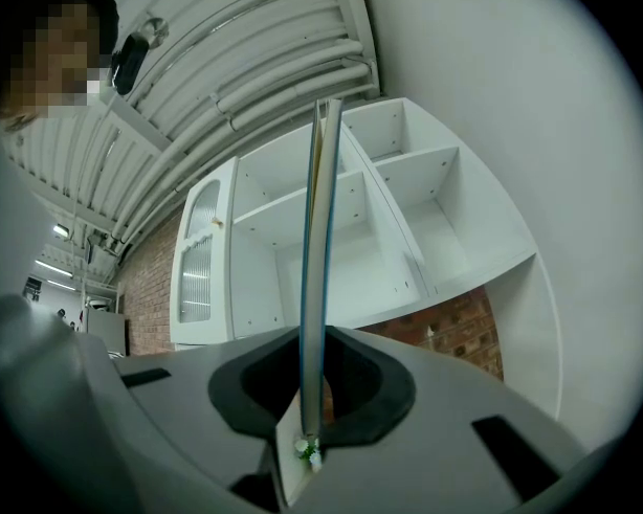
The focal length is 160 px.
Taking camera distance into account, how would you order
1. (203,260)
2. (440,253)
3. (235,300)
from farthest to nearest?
(440,253)
(203,260)
(235,300)

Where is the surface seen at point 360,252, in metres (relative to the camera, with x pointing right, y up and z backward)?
(0.135, 0.014, -0.535)

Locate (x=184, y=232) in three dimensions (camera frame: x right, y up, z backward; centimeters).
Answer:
(-50.8, 8.5, -47.6)

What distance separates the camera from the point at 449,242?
0.455 meters

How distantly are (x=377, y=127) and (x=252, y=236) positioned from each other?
0.625 meters

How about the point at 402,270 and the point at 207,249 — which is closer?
the point at 402,270

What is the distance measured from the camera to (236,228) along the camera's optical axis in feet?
1.413

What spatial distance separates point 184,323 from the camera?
35.7 centimetres

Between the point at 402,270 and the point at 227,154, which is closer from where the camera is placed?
the point at 402,270

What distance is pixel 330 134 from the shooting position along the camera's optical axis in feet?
0.289

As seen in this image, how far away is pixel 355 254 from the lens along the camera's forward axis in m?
0.539

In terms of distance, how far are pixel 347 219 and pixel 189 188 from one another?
1.637 metres

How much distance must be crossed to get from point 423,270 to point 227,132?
54.14 inches

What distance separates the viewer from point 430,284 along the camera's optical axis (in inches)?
9.32

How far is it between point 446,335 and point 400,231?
445 millimetres

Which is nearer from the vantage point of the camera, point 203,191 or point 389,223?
point 389,223

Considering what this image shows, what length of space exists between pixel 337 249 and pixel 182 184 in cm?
157.1

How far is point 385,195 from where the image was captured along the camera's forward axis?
30.7cm

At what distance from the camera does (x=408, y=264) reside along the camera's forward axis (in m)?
0.261

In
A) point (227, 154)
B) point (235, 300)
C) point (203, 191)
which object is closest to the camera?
point (235, 300)

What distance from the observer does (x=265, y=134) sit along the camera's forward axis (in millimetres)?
1002

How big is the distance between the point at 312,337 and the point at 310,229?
0.184ft

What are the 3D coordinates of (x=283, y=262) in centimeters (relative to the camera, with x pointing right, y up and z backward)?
(-15.1, -2.1, -61.4)
